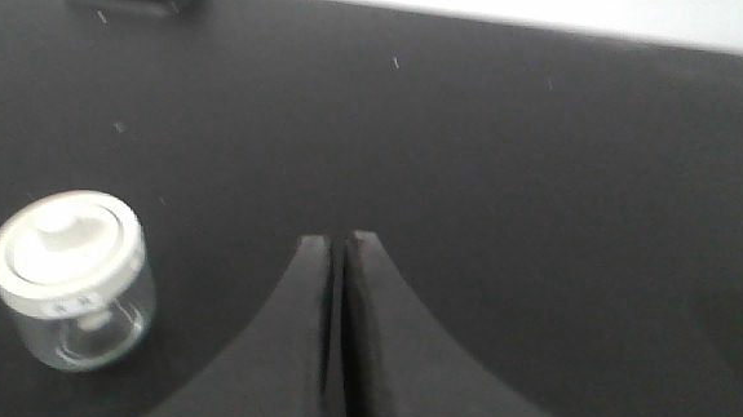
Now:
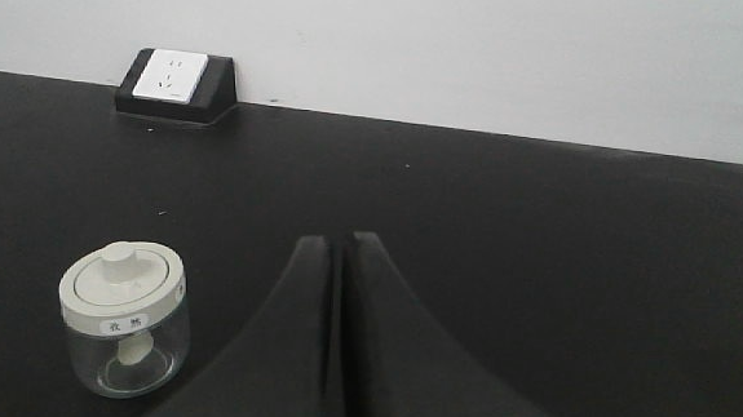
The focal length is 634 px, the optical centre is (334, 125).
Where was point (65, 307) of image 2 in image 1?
[1, 288]
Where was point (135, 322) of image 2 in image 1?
[84, 303]
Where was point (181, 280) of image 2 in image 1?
[136, 244]
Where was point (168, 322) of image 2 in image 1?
[126, 292]
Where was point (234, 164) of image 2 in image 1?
[201, 63]
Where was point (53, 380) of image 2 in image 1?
[3, 345]
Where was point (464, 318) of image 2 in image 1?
[463, 254]
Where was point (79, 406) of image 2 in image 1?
[34, 377]
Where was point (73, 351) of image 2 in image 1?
[20, 328]
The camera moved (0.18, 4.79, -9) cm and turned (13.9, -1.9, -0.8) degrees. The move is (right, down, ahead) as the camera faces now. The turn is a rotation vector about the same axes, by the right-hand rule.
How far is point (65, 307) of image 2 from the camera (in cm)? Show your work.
Same point in image 1: (1, 288)
Lens distortion: small
With the camera's turn undone = (1, 288) rotated by (-13.9, 1.9, 0.8) degrees = (-7, 457)
Disparity in y = 457 - 307 = 150 px
Pixels from centre = 457 - 125 = 332 px
Depth = (focal length * move down - pixels from centre * move ahead) / disparity = (634 * 4.79 - 332 * (-9)) / 150 = (3036.86 - (-2988)) / 150 = 6024.86 / 150 = 40.2 cm
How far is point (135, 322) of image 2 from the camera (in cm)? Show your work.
Same point in image 1: (84, 303)
Lens distortion: small
With the camera's turn undone = (84, 303) rotated by (-13.9, 1.9, 0.8) degrees = (79, 477)
Disparity in y = 477 - 322 = 155 px
Pixels from centre = 477 - 125 = 352 px
Depth = (focal length * move down - pixels from centre * move ahead) / disparity = (634 * 4.79 - 352 * (-9)) / 155 = (3036.86 - (-3168)) / 155 = 6204.86 / 155 = 40.0 cm
